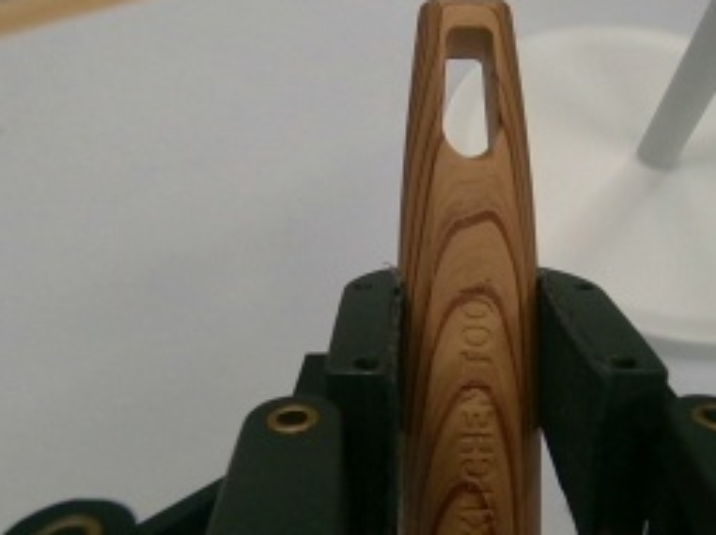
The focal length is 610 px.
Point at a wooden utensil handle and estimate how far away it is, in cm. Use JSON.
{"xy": [466, 237], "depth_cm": 9.7}
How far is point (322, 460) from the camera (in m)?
0.065
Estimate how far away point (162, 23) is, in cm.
34.1
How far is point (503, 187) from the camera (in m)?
0.099
